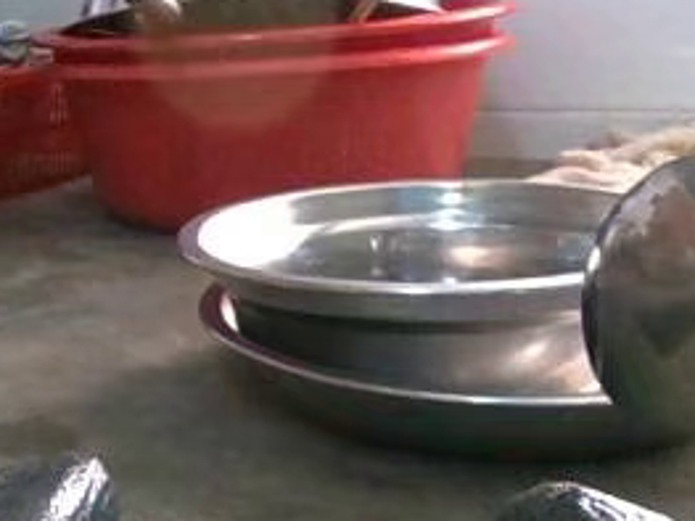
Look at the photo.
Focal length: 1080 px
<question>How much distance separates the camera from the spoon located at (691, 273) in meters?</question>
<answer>0.232</answer>
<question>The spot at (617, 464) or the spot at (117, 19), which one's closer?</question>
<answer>spot at (617, 464)</answer>
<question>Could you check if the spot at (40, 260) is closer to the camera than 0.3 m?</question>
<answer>Nope</answer>
